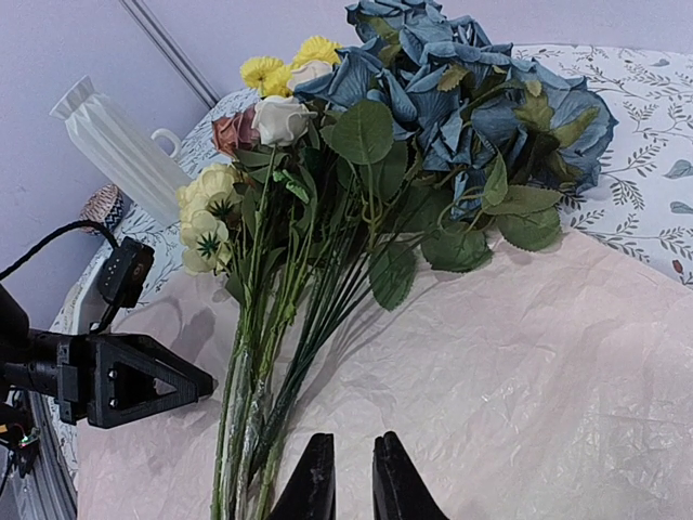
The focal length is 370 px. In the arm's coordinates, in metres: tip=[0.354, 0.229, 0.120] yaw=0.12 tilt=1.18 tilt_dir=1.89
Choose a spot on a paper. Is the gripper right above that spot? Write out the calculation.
Paper: pixel (531, 378)
Where the gripper would land: (443, 473)
Offset right in the picture ≈ 0.055 m
Offset up in the picture ≈ 0.042 m
Picture right, in the arm's axes = (cos(yaw), sin(yaw)) = (cos(0.12), sin(0.12)) = (0.993, 0.120)
Picture up, in the arm's axes = (-sin(yaw), cos(yaw)) = (-0.120, 0.993)
Move = offset right × picture right + offset up × picture up = 0.055 × (0.993, 0.120) + 0.042 × (-0.120, 0.993) = (0.050, 0.048) m
New position = tip + move = (0.354, 0.229) + (0.050, 0.048) = (0.404, 0.277) m
Distance to move = √(0.050² + 0.048²) = 0.069 m
Lined up (within 0.02 m)? 0.069 ≥ 0.02, so no
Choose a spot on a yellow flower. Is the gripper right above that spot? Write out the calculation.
Yellow flower: pixel (256, 69)
Where the gripper would land: (443, 473)
Offset right in the picture ≈ -0.109 m
Offset up in the picture ≈ 0.380 m
Picture right, in the arm's axes = (cos(yaw), sin(yaw)) = (cos(0.12), sin(0.12)) = (0.993, 0.120)
Picture up, in the arm's axes = (-sin(yaw), cos(yaw)) = (-0.120, 0.993)
Move = offset right × picture right + offset up × picture up = -0.109 × (0.993, 0.120) + 0.380 × (-0.120, 0.993) = (-0.154, 0.364) m
New position = tip + move = (0.354, 0.229) + (-0.154, 0.364) = (0.200, 0.593) m
Distance to move = √((-0.154)² + 0.364²) = 0.395 m
Lined up (within 0.02 m)? 0.395 ≥ 0.02, so no
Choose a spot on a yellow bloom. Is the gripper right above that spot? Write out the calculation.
Yellow bloom: pixel (275, 83)
Where the gripper would land: (443, 473)
Offset right in the picture ≈ -0.094 m
Offset up in the picture ≈ 0.363 m
Picture right, in the arm's axes = (cos(yaw), sin(yaw)) = (cos(0.12), sin(0.12)) = (0.993, 0.120)
Picture up, in the arm's axes = (-sin(yaw), cos(yaw)) = (-0.120, 0.993)
Move = offset right × picture right + offset up × picture up = -0.094 × (0.993, 0.120) + 0.363 × (-0.120, 0.993) = (-0.137, 0.349) m
New position = tip + move = (0.354, 0.229) + (-0.137, 0.349) = (0.217, 0.578) m
Distance to move = √((-0.137)² + 0.349²) = 0.375 m
Lined up (within 0.02 m)? 0.375 ≥ 0.02, so no
